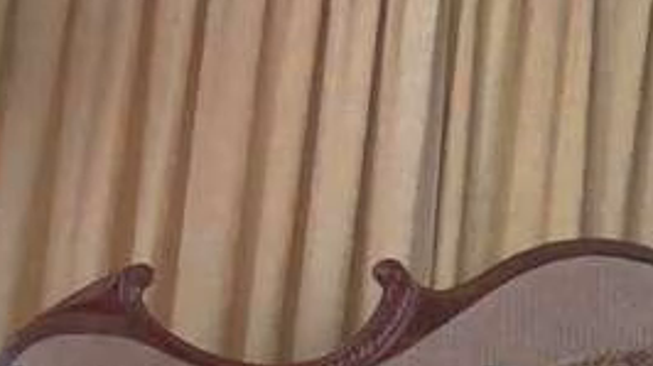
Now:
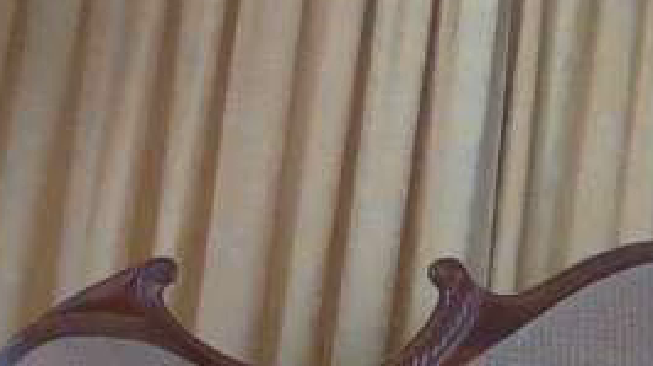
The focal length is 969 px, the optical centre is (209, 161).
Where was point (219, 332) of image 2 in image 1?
[192, 328]
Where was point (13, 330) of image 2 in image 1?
[8, 332]
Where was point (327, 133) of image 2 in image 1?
[285, 149]
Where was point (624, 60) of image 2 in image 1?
[549, 78]
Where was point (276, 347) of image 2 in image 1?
[242, 340]
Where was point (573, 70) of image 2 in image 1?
[504, 87]
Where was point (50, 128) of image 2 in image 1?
[36, 149]
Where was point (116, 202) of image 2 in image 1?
[97, 214]
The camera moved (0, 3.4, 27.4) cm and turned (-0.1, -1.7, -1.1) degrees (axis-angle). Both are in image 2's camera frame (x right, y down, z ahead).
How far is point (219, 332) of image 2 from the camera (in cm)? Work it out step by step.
In image 1: (192, 328)
Lens distortion: small
Without the rotation = (192, 328) rotated by (0.1, 1.7, 1.1) degrees = (218, 326)
Parallax in y = 326 − 332 = -6 px, too small to triangulate
Depth ≈ 234.8 cm
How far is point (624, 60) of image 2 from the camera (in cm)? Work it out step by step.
In image 1: (549, 78)
Lens distortion: small
Without the rotation = (549, 78) rotated by (0.1, 1.7, 1.1) degrees = (583, 82)
Parallax in x = 583 − 624 = -41 px
Pixels from centre = 583 − 209 = 374 px
Depth = (focal length × move right − pixels from centre × move ahead) / parallax = (969 × 0 − 374 × 27.4) / (-41) = (0 − 10247.6) / (-41) = -10247.6 / (-41) = 249.9 cm
